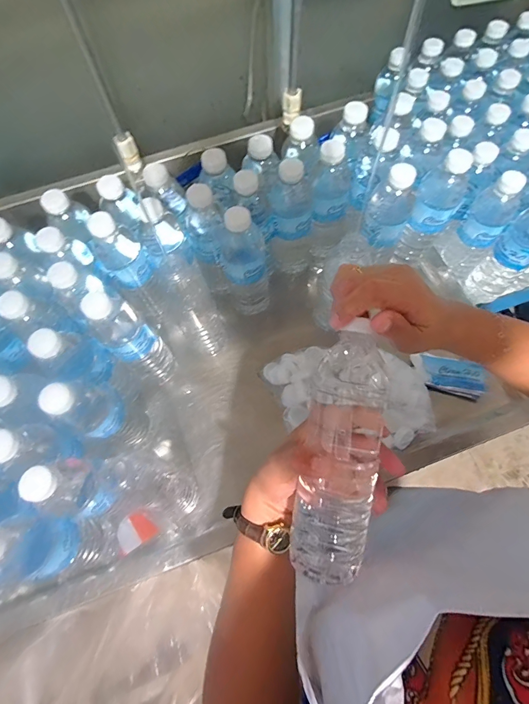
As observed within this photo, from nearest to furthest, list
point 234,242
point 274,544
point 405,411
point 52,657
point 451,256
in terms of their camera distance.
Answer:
1. point 274,544
2. point 234,242
3. point 405,411
4. point 451,256
5. point 52,657

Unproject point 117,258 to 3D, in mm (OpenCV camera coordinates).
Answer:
(-200, -127, 489)

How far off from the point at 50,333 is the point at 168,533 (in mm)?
307

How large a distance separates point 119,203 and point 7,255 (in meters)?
0.15

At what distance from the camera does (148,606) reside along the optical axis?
30.07 inches

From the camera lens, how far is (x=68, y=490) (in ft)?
1.33

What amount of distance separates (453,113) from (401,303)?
1.832 ft

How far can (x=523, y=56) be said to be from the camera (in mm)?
587

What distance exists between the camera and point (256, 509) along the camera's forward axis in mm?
324

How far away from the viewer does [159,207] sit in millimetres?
445

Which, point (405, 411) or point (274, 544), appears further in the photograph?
point (405, 411)

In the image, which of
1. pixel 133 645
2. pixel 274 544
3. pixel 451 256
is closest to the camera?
pixel 274 544

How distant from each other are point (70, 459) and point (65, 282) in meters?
0.21

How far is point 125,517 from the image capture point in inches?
19.33

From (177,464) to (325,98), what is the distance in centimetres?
73.6

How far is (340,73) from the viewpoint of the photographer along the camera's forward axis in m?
0.68

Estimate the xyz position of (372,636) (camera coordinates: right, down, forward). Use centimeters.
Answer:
(6.8, 17.8, 22.2)

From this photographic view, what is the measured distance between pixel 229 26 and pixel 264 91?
0.25 meters

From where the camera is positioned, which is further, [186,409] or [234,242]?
[186,409]

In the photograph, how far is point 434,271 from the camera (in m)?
0.63

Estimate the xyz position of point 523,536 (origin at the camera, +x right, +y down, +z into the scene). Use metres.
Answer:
(0.180, 0.129, 0.248)

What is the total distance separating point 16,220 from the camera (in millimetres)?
605

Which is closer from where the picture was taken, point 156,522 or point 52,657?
point 156,522
